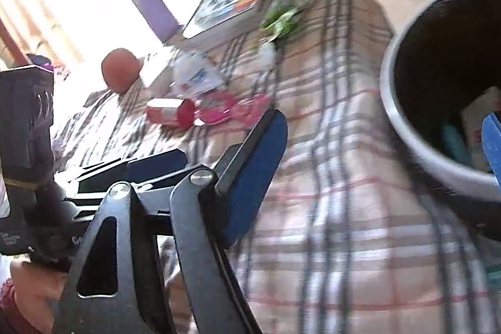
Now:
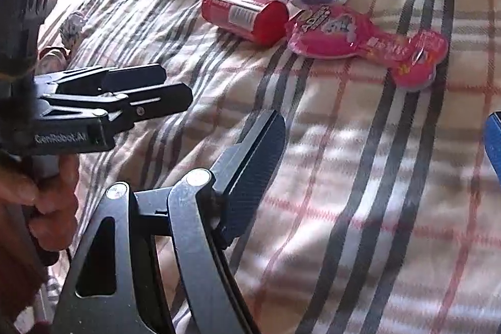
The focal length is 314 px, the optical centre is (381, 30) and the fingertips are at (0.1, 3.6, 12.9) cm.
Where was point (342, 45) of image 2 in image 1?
[220, 114]
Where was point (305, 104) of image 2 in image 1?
[209, 151]
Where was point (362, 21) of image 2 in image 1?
[231, 98]
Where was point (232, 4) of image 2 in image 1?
[162, 108]
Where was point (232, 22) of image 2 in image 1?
[165, 118]
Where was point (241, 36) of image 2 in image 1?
[172, 125]
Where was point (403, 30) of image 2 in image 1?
[251, 97]
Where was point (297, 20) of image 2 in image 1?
[199, 107]
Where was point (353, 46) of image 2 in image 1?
[226, 113]
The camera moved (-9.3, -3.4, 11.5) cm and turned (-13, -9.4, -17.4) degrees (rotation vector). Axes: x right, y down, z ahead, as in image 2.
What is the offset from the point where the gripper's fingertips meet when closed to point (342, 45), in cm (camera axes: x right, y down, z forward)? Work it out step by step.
Same point in image 1: (220, 114)
Lens distortion: too large to triangulate
Depth by eye ≈ 17.3 cm
Right of the camera = (x - centre x) * depth / focal length = (342 - 381) * 17.3 / 314 = -2.1 cm
Down from the camera = (y - centre y) * depth / focal length = (45 - 30) * 17.3 / 314 = 0.8 cm
From the fingertips = (right, down, depth) - fingertips = (-2.1, 0.8, 17.3) - (0.1, 3.6, 12.9) = (-2.2, -2.8, 4.4) cm
Would closing now pinch that exact spot? no
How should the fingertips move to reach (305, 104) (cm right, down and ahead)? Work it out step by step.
Same point in image 1: (209, 151)
Lens distortion: too large to triangulate
Depth by eye ≈ 17.0 cm
Right of the camera ≈ -4.3 cm
Down from the camera ≈ 4.2 cm
From the fingertips = (right, down, depth) - fingertips = (-4.3, 4.2, 17.0) - (0.1, 3.6, 12.9) = (-4.4, 0.6, 4.1) cm
Would closing now pinch that exact spot? no
